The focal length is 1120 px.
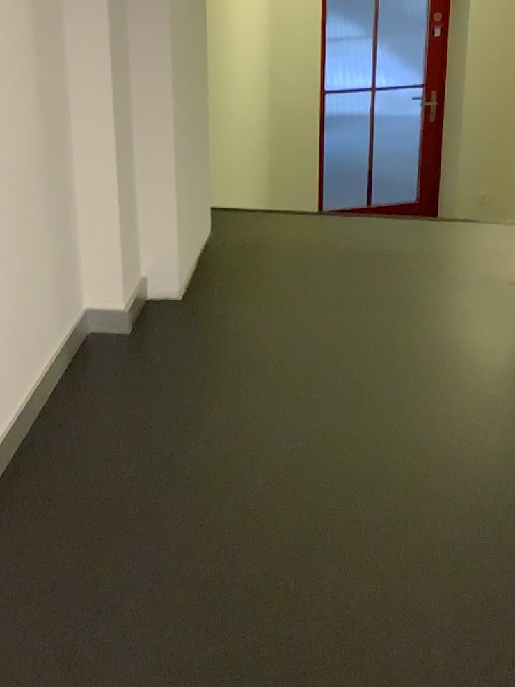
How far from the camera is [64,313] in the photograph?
10.8 feet

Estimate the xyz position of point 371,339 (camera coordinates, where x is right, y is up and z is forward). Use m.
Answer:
(0.35, 0.01, 3.39)

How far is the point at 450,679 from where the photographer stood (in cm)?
217

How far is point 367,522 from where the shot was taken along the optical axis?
2.59m

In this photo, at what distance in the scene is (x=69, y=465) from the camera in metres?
2.80

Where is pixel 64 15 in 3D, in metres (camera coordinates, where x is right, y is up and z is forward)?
(-0.53, 0.89, 2.97)

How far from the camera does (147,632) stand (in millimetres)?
2284

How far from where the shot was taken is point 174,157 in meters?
3.53

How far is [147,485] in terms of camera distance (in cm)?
272

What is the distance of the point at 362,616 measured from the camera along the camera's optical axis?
7.61 feet

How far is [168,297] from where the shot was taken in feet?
11.8

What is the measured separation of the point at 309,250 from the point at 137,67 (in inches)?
39.9

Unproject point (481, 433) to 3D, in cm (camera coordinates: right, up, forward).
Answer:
(58, -23, 293)

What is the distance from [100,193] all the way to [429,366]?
1.11 meters
